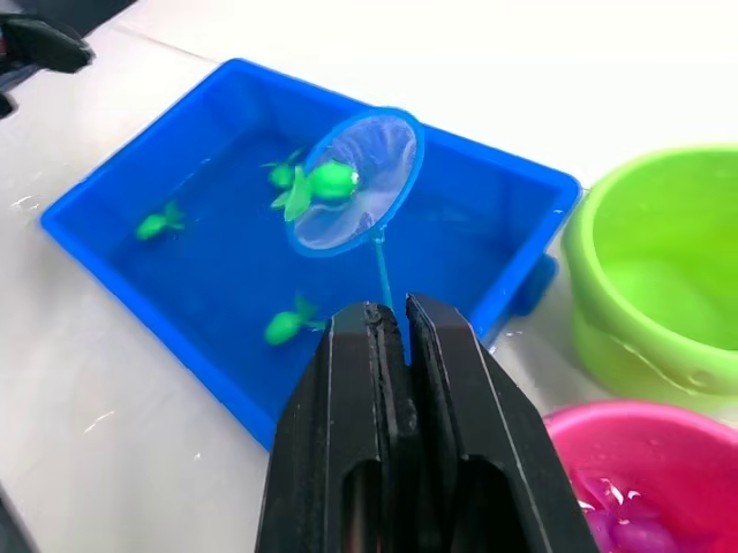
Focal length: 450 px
Prompt: Estimate depth: the spot at 475,318. Tell me briefly.
Response: Estimated at 8.5 inches.

Prompt: The spot at 66,226 from the spot at 310,219, distance? Tell me briefly.
Response: It's about 9.0 inches.

Prompt: Please report the distance between the lens and the spot at 310,219. Tell me briefly.
Response: The camera is 8.5 inches from the spot at 310,219.

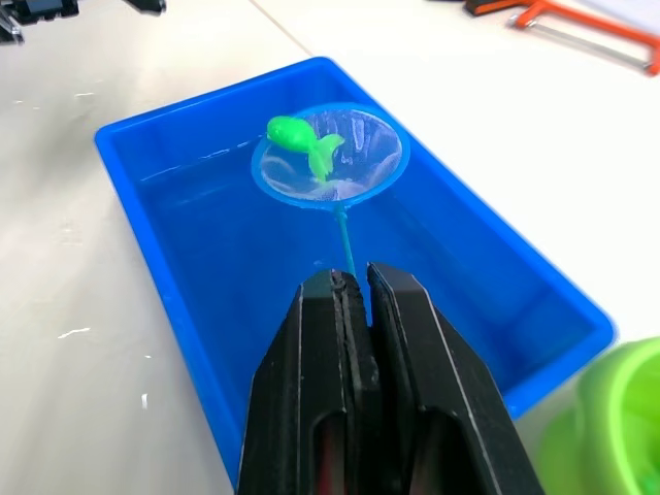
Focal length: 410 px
Prompt: Estimate depth: the spot at 486,28. Tell me briefly.
Response: Estimated at 18.8 inches.

Prompt: The spot at 74,193 from the spot at 105,376, distance? Tell me briefly.
Response: It's about 6.5 inches.

Prompt: Please report the distance between the lens and the spot at 365,327. Tell me briefly.
Response: The camera is 2.8 inches from the spot at 365,327.

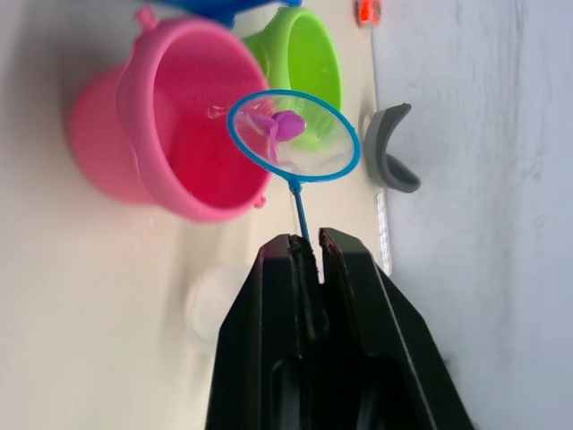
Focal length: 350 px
Prompt: Estimate depth: the spot at 372,300. Tell me briefly.
Response: Estimated at 2.5 inches.

Prompt: The spot at 261,51 from the spot at 372,300, distance? Tell me briefly.
Response: It's about 8.9 inches.

Prompt: Please report the distance between the lens and the spot at 212,33. Tell me briefly.
Response: The camera is 7.3 inches from the spot at 212,33.

